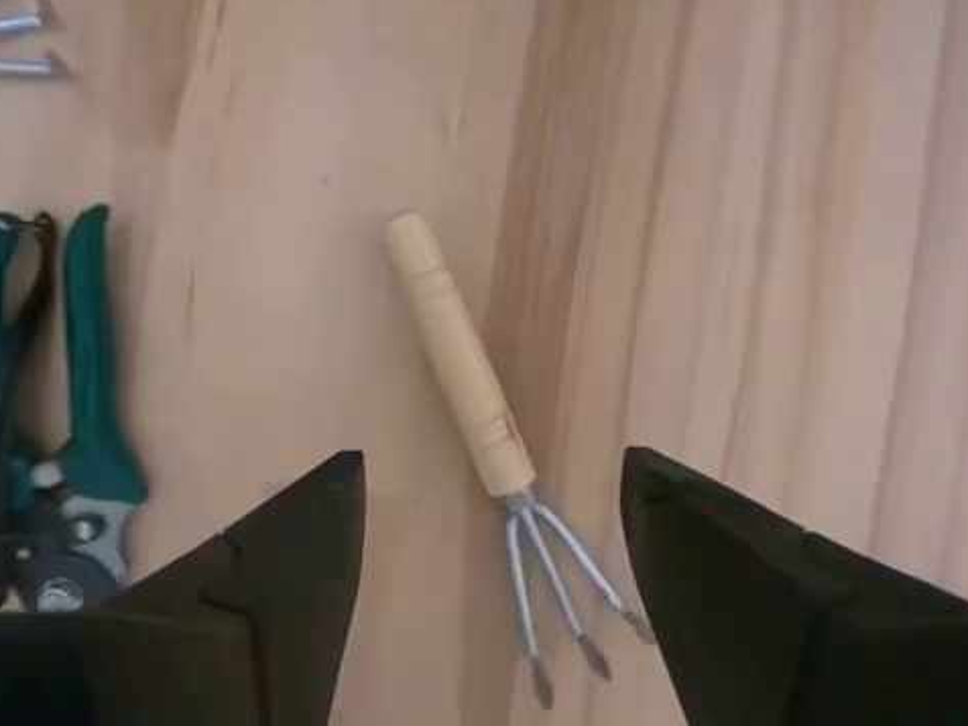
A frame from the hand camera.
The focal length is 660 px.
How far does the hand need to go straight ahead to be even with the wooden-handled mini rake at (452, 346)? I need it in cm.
around 9.5 centimetres
